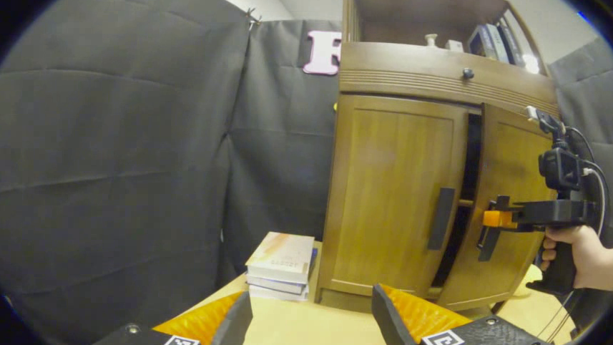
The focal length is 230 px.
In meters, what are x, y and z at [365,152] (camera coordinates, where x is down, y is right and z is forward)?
(-0.050, 0.127, 0.480)

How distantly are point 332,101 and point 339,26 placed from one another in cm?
57.2

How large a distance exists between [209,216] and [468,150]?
102.0cm

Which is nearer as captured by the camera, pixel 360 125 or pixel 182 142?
pixel 360 125

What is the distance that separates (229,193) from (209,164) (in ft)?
0.784

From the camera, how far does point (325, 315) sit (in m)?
0.544

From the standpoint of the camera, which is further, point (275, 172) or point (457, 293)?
point (275, 172)

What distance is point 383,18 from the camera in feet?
2.483

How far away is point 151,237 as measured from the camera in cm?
69.8

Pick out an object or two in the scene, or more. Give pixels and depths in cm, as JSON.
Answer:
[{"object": "shoe cabinet", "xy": [423, 80], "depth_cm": 42.4}, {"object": "small round knob", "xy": [467, 73], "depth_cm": 37.1}]

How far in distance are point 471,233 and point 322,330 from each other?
469mm

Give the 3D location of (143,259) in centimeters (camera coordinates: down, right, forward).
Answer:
(37.3, -63.0, 65.2)

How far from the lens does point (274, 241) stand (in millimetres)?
784

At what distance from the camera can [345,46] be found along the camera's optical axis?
1.554 ft

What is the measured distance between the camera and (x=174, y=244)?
79.5cm

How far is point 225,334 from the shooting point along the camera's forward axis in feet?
0.277

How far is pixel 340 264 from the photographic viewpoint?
530mm

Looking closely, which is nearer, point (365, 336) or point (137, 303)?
point (365, 336)
